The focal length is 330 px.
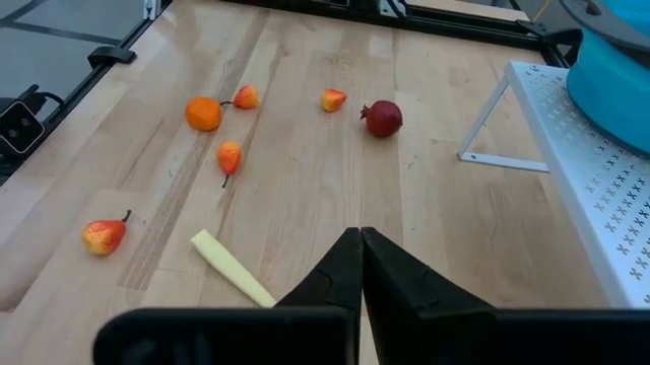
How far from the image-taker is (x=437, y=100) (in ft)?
1.680

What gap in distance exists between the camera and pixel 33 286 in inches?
11.02

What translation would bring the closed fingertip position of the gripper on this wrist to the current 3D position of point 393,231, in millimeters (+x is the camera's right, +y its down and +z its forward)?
(61, 32, 247)

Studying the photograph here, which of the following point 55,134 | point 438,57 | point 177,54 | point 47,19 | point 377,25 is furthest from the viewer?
point 47,19

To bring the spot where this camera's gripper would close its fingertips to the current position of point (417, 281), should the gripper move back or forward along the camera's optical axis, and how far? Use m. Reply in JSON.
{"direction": "back", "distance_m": 0.042}

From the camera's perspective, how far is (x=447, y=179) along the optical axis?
412 mm

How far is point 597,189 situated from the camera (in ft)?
0.771

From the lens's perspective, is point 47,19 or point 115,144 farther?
point 47,19

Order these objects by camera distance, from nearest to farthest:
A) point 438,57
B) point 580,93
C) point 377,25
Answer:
point 580,93, point 438,57, point 377,25

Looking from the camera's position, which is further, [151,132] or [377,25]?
[377,25]

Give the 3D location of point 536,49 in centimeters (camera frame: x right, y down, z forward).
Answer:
(41.6, -27.0, 64.8)

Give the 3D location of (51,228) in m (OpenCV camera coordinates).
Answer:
(-0.266, 0.042, 0.314)

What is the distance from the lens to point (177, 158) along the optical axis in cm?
38.4

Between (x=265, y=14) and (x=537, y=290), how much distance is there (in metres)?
0.617

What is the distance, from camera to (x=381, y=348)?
79mm

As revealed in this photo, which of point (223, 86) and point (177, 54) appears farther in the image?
point (177, 54)

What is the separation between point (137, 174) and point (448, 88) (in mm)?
466

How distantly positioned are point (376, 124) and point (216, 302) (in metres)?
0.279

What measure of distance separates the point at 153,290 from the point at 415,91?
1.456 feet

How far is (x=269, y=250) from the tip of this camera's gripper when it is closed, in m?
0.231

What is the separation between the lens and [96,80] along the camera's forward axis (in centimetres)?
45.3

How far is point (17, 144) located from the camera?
1.132 ft

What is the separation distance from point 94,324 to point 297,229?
7.45 inches

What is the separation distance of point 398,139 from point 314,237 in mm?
192

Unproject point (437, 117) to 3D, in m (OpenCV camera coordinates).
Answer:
(0.163, -0.101, 0.487)

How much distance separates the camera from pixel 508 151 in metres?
0.456

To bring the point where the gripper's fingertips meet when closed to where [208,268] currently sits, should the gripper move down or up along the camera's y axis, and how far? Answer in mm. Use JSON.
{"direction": "down", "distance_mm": 60}
